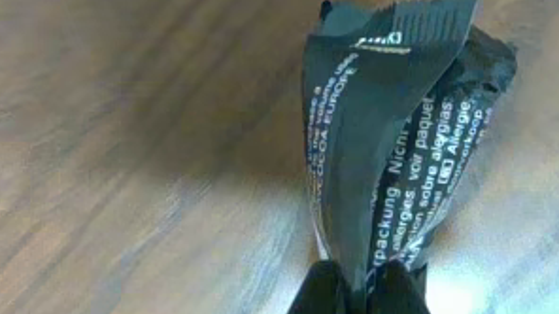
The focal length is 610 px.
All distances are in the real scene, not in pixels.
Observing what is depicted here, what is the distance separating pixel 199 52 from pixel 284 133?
0.024m

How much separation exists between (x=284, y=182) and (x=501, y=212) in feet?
0.146

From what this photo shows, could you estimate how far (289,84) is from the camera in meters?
0.123

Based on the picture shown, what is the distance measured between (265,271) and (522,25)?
0.238 feet

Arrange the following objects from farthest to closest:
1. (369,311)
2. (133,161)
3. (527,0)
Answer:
(133,161) → (527,0) → (369,311)

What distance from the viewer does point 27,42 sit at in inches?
5.14

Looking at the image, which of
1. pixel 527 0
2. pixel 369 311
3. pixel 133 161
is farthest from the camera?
pixel 133 161

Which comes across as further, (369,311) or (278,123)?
(278,123)

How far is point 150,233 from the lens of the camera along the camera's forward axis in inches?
5.34

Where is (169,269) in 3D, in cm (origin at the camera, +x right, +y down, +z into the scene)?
(-2.3, 2.3, 13.7)

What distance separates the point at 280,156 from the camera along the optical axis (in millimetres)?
127

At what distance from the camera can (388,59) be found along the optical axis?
0.090 meters

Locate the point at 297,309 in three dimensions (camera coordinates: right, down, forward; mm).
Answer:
(3, 19, 79)

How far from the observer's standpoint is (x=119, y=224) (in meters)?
0.136

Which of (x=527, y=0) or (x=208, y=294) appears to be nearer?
(x=527, y=0)

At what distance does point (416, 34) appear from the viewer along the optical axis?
0.092m

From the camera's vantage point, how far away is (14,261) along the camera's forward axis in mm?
143

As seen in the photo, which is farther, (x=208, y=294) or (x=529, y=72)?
(x=208, y=294)

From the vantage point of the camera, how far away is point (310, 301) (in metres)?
0.080

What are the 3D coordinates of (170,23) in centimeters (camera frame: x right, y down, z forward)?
(-2.1, -2.7, 12.4)

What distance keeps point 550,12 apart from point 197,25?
7.0 cm
